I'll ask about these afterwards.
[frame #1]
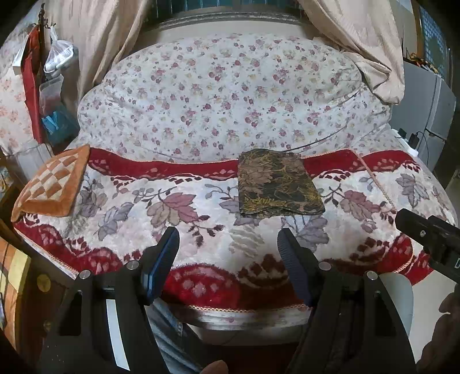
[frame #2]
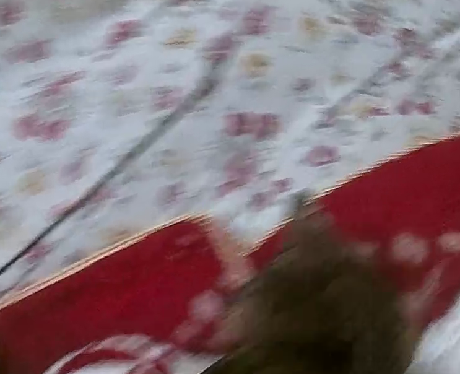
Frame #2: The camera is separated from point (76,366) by 26.5 cm.
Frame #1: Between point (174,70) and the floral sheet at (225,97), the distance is 24.7 cm.
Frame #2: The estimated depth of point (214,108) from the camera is 36.1 cm.
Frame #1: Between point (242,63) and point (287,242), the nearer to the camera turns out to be point (287,242).
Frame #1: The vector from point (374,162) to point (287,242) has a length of 65.1 cm.
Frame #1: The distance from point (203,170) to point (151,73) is 48.7 cm.
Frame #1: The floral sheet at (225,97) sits 62.3 cm from the camera.
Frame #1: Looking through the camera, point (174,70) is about 58.5 cm away.
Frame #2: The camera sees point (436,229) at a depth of 21.1 cm.
